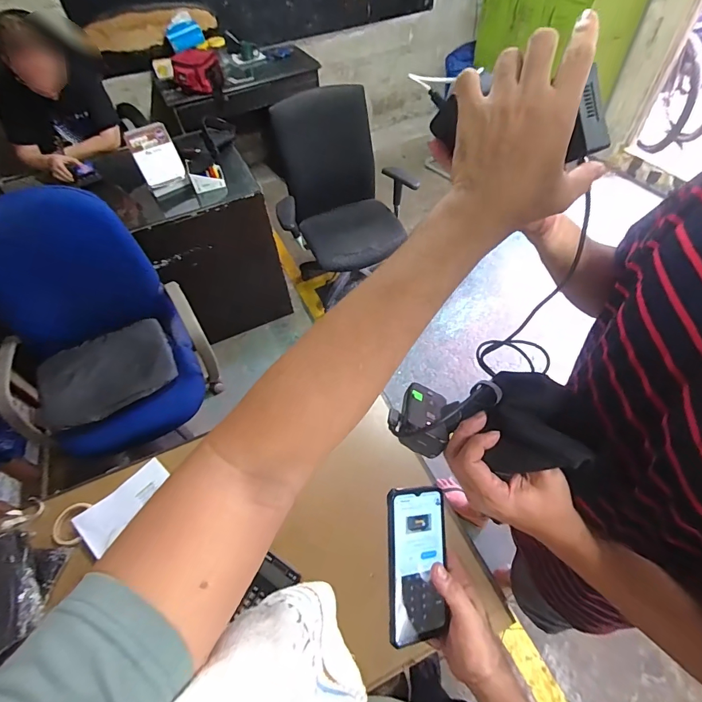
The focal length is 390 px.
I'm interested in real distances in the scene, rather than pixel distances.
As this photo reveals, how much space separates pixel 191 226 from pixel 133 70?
1397 millimetres

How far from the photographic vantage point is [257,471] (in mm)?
264

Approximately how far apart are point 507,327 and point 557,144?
6.198 feet

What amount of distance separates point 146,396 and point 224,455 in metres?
1.361

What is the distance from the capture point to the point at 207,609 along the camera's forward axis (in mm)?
223

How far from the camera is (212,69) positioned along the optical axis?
2097mm

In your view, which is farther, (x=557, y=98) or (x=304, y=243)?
(x=304, y=243)

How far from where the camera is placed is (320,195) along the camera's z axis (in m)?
1.954

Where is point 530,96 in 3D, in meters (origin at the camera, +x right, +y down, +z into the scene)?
(0.134, -0.190, 0.294)

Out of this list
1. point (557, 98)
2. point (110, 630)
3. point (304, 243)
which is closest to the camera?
point (110, 630)

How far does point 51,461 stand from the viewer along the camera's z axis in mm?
1574

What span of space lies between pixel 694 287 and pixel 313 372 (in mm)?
377

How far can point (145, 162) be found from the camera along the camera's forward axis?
1516mm

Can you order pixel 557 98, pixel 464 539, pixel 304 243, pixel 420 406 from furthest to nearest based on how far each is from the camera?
pixel 304 243, pixel 464 539, pixel 420 406, pixel 557 98

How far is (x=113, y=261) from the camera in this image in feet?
4.568

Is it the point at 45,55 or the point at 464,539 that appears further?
the point at 45,55

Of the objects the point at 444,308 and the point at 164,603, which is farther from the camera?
the point at 444,308

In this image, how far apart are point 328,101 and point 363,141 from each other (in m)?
0.252

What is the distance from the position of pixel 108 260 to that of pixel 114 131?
975 millimetres

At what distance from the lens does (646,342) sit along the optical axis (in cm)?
41.8

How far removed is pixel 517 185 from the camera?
30.7cm

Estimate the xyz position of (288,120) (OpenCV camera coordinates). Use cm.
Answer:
(-26.6, -97.9, 166.5)

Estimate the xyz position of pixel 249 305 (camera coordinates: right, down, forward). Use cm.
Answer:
(-48.5, -21.4, 186.9)
